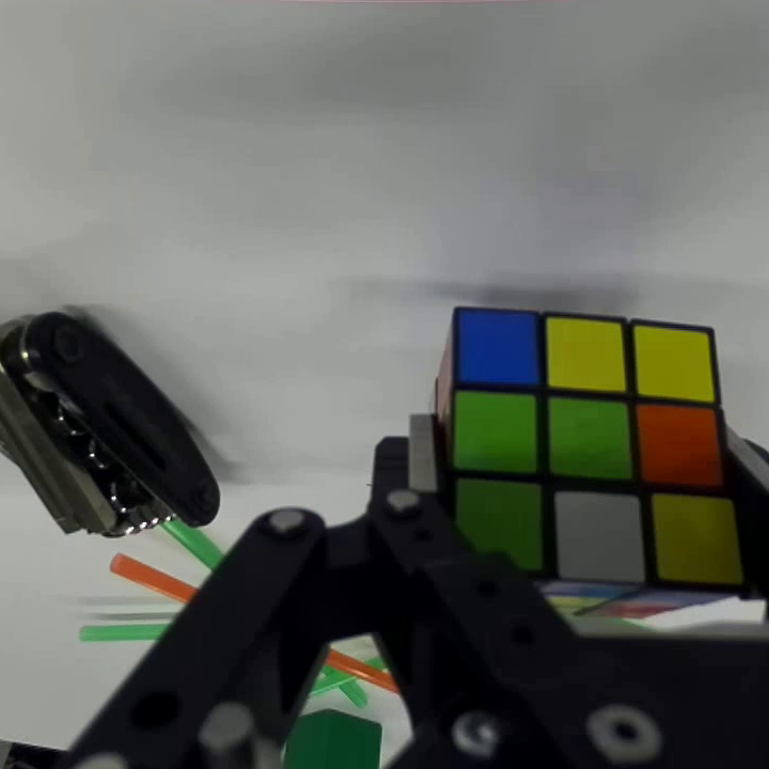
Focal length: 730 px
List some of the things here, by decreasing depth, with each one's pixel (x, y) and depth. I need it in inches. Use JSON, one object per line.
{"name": "green plastic stick", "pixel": [329, 679], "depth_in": 16.5}
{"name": "green plastic stick", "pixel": [192, 539], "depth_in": 11.8}
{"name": "orange plastic stick", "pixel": [127, 567], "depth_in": 11.0}
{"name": "green plastic block", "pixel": [589, 438], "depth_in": 5.8}
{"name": "green plastic block", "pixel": [493, 432], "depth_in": 5.8}
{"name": "green plastic block", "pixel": [501, 516], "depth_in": 5.5}

